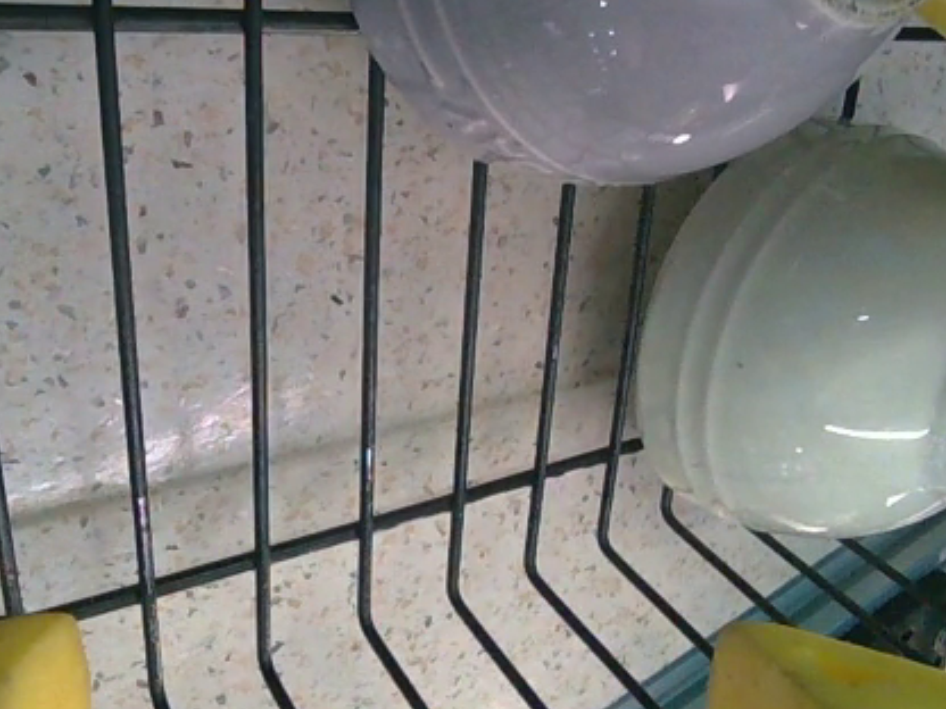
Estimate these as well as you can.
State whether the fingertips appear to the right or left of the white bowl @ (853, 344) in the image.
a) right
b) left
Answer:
b)
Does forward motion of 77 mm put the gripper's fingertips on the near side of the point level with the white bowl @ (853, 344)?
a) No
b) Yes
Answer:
b)
